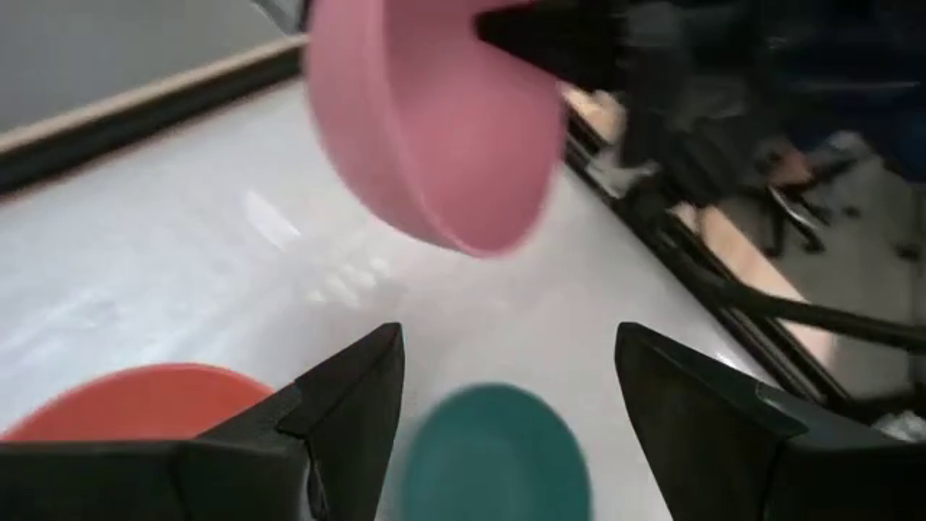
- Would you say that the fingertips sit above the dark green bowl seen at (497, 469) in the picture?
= yes
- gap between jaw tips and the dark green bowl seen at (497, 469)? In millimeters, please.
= 309
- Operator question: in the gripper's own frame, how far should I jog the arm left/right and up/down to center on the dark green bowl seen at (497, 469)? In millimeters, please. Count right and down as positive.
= [14, 231]
